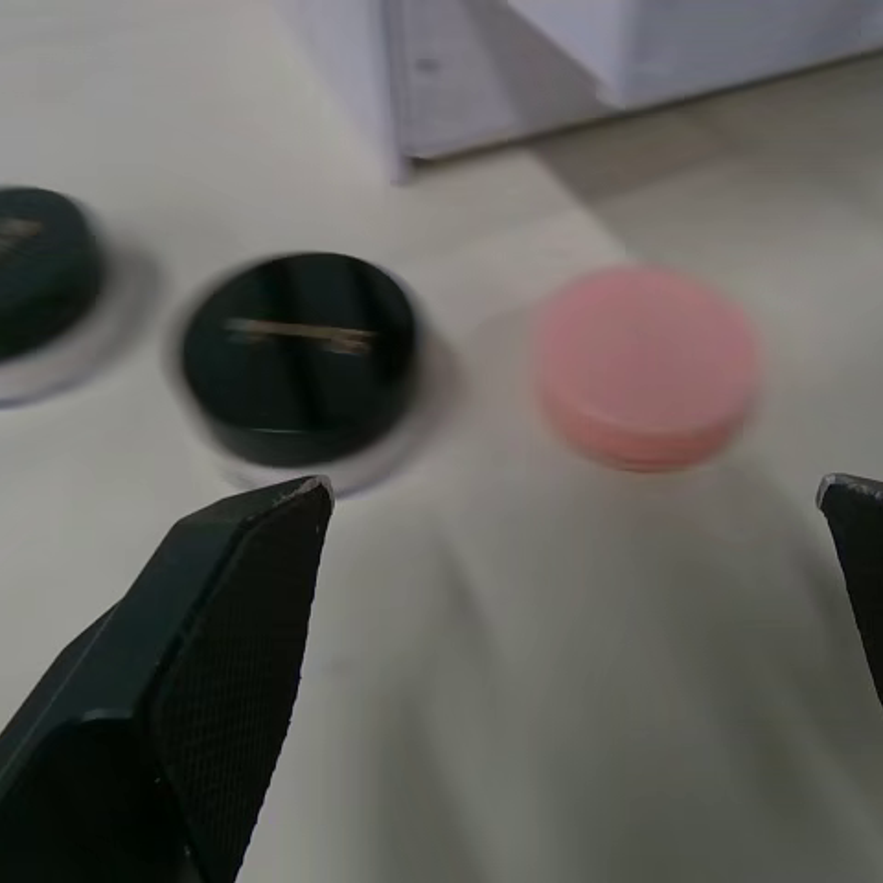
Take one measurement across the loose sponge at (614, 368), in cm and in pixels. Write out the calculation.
Actual span ≈ 4.9 cm
Edges: (532, 368), (758, 368)
Span in pixels = 758 - 532 = 226 px
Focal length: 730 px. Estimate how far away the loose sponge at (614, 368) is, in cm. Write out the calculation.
Distance = focal length × actual span / span in pixels = 730 × 4.9 / 226 = 15.8 cm
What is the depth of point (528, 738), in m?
0.120
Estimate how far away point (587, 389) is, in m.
0.155
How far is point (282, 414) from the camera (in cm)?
13.7
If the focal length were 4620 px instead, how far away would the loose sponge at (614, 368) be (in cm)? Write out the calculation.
Distance = focal length × actual span / span in pixels = 4620 × 4.9 / 226 = 100.2 cm
